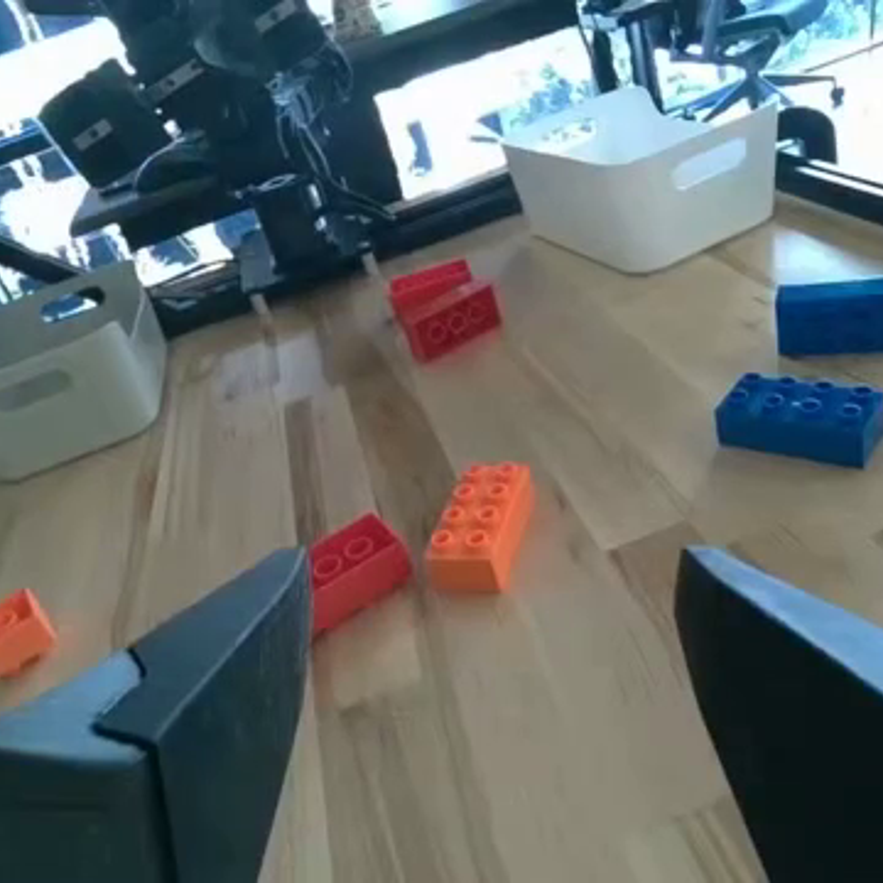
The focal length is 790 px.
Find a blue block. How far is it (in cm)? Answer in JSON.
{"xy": [795, 418], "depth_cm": 34.2}
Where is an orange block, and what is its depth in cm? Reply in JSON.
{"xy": [474, 540], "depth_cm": 33.9}
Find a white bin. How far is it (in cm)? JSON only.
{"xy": [643, 185], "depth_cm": 51.0}
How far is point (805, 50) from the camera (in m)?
3.495
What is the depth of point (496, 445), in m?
0.426
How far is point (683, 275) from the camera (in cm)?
52.9
